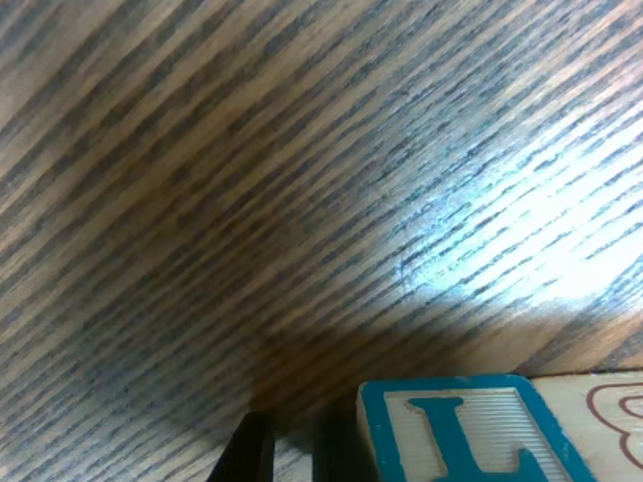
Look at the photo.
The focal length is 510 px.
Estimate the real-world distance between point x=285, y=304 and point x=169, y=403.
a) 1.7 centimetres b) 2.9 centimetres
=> b
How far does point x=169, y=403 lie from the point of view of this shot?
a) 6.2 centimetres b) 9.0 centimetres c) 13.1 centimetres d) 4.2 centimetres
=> b
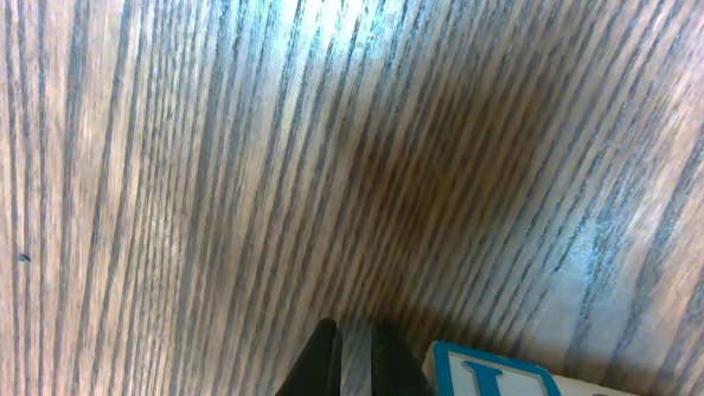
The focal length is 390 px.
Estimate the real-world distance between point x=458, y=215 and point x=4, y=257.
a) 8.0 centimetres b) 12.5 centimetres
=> b
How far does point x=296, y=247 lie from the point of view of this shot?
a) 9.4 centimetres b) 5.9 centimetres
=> a
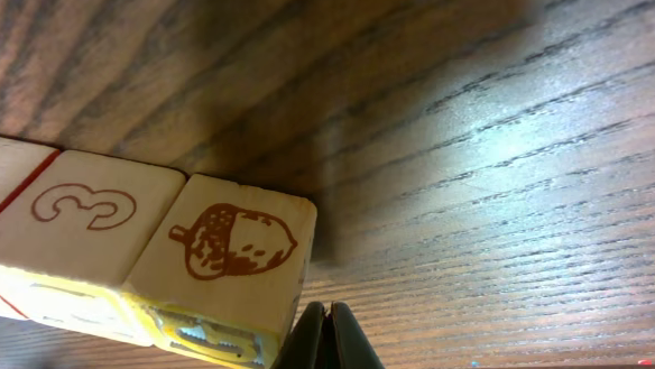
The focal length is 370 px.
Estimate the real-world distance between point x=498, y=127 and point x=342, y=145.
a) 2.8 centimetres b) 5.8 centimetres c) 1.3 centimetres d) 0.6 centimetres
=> a
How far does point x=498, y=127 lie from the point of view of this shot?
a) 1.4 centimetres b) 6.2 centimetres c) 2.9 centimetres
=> b
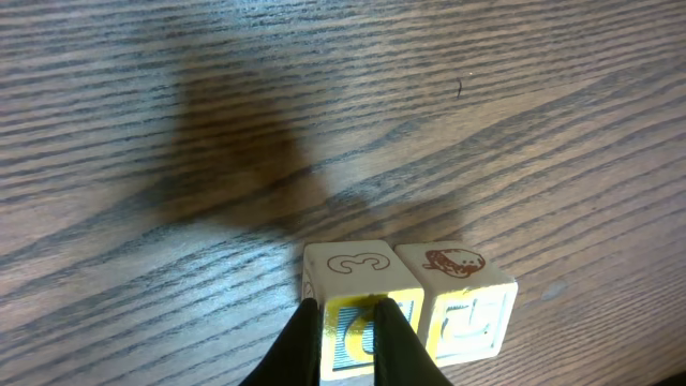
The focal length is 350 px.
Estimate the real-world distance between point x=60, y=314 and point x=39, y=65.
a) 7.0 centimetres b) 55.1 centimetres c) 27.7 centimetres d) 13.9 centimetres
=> a
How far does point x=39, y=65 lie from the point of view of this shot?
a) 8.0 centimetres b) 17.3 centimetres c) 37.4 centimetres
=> a
